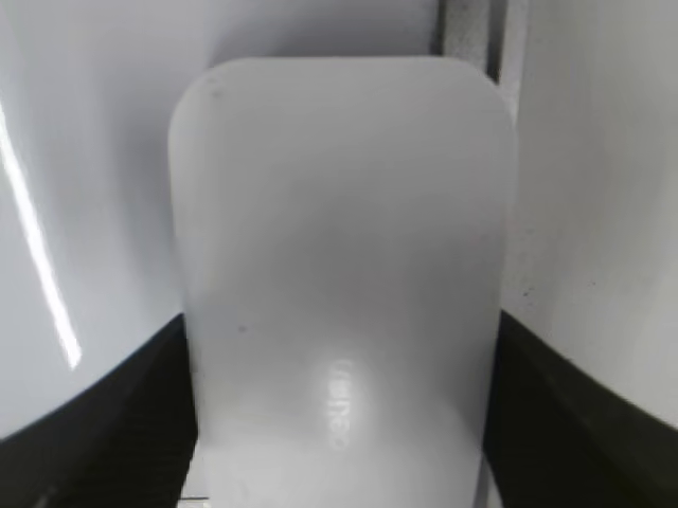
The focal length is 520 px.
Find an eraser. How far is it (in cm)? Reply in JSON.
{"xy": [339, 233], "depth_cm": 9.3}
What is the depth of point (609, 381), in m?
0.159
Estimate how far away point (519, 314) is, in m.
0.150
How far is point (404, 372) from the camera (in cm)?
10.1
